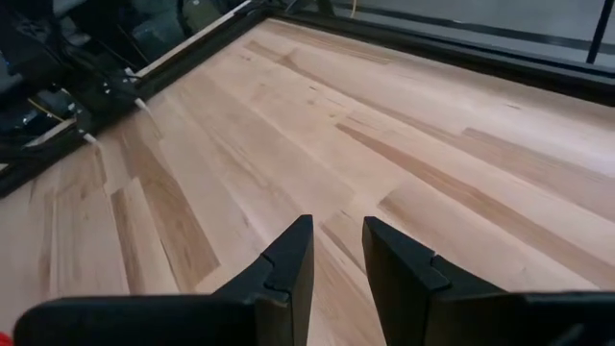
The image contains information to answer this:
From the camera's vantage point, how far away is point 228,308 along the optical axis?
3.5 centimetres

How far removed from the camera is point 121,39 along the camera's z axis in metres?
0.97

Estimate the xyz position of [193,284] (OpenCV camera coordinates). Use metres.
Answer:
(-0.107, 0.099, 0.278)

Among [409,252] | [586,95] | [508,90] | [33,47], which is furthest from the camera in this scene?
[33,47]

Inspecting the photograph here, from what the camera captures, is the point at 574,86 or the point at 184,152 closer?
the point at 574,86

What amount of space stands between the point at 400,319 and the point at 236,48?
0.62 metres

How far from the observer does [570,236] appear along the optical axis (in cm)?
19.8

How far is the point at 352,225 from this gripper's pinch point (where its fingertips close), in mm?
155

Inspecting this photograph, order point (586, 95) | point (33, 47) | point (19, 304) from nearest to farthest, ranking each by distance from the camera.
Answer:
point (586, 95) → point (19, 304) → point (33, 47)

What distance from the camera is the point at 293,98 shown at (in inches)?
16.43

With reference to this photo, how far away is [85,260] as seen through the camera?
353 mm

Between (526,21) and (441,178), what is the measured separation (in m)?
2.02

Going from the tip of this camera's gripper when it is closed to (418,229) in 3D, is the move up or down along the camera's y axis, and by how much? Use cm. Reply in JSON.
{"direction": "down", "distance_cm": 2.4}

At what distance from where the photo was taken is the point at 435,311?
0.06m

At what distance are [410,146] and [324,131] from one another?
3.99 inches

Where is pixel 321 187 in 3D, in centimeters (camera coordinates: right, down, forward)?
(0.8, 1.4, 29.9)

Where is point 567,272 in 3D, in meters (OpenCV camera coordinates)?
(0.154, 0.060, 0.187)

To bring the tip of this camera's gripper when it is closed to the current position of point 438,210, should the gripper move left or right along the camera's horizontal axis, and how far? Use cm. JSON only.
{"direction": "right", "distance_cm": 8.7}

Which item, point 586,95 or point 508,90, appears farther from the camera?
point 508,90

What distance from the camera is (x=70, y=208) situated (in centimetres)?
43.9

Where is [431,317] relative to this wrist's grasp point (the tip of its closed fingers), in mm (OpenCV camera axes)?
(12, 8, -51)

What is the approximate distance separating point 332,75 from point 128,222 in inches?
12.49

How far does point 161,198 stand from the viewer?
37.8 cm

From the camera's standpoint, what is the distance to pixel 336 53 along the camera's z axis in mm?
454

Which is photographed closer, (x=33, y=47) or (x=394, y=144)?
(x=394, y=144)

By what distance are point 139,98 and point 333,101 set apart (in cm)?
40.5

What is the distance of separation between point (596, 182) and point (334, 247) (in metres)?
0.19
